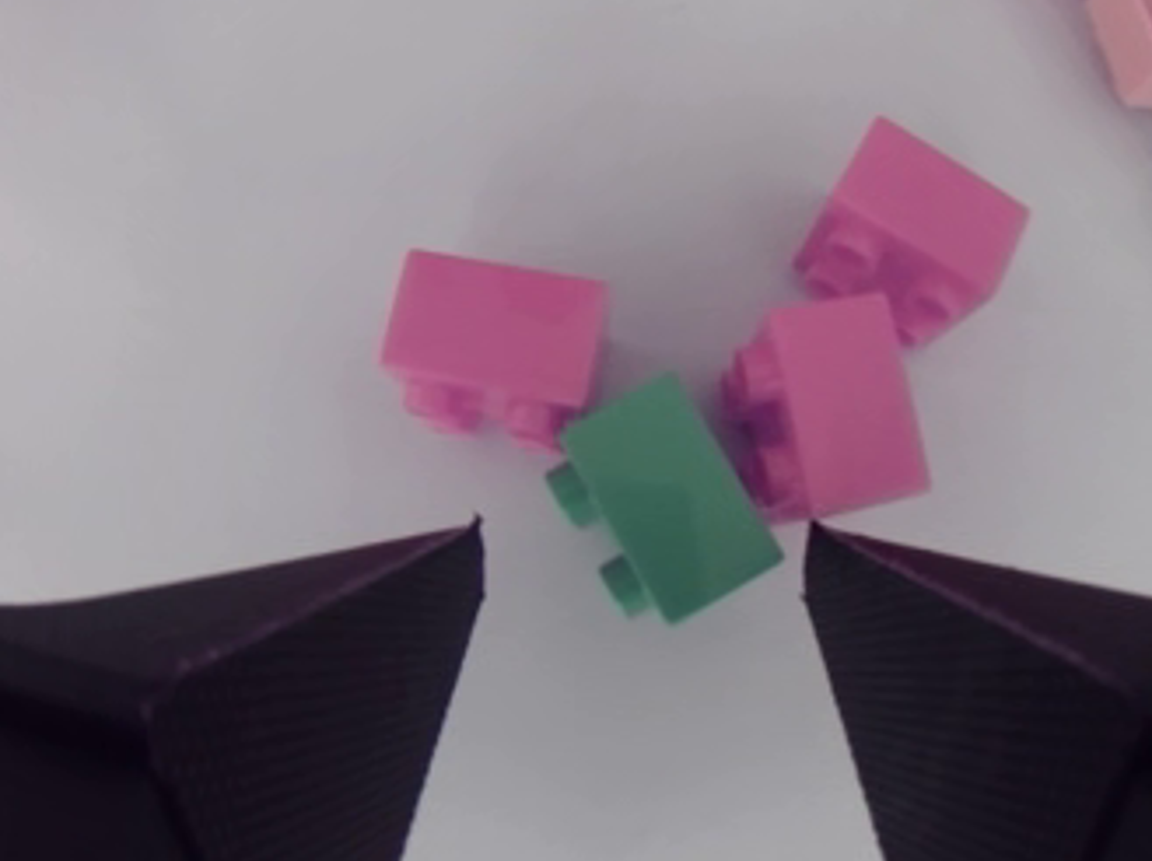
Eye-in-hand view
the green brick near 642,481 grip opening: 1.9 centimetres
object length the green brick near 642,481: 3.1 centimetres
the pink brick near 915,236 distance from viewpoint: 12.3 centimetres
